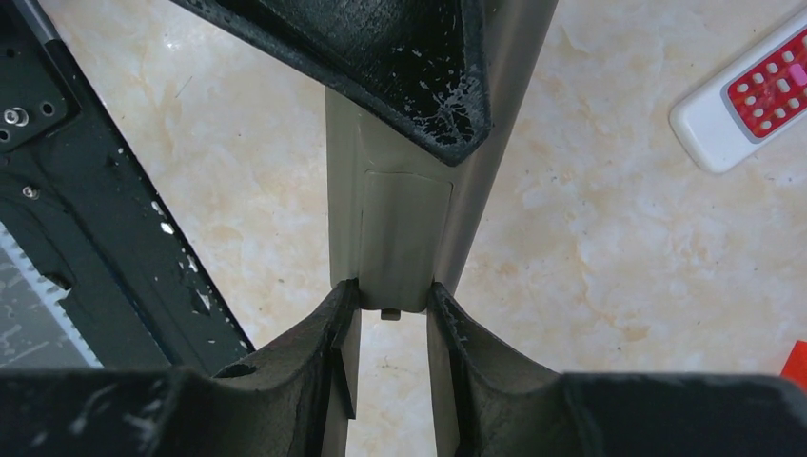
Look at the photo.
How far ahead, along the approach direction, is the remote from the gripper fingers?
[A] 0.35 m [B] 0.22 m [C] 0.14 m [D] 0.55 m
[C] 0.14 m
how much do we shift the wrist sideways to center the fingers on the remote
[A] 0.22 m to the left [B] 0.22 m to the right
[B] 0.22 m to the right
